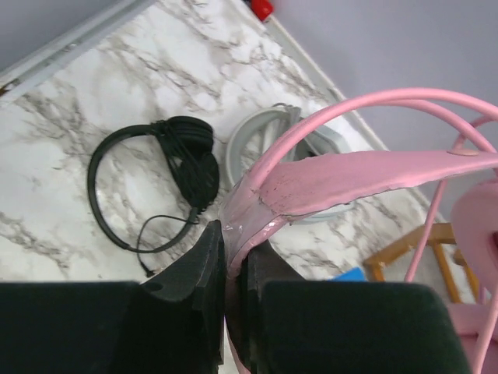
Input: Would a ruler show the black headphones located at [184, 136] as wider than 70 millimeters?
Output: Yes
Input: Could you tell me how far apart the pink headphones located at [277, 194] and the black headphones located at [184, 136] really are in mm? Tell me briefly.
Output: Straight-line distance, the pink headphones located at [277, 194] to the black headphones located at [184, 136]: 287 millimeters.
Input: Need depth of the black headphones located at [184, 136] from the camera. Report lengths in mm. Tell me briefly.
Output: The black headphones located at [184, 136] appears at a camera distance of 377 millimeters.
